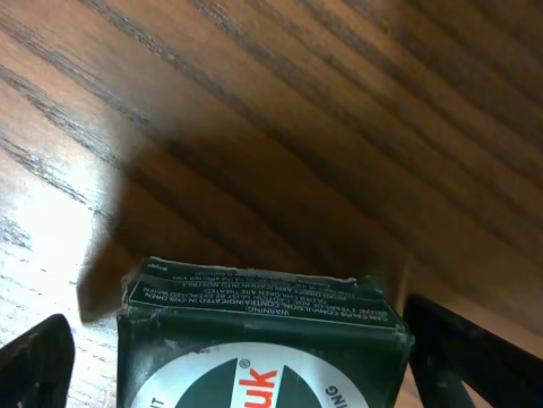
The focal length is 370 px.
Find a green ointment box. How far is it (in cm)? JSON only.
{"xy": [242, 338], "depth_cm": 7.1}
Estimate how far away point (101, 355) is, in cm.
10.7
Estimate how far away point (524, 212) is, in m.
0.091
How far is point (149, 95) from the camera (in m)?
0.084
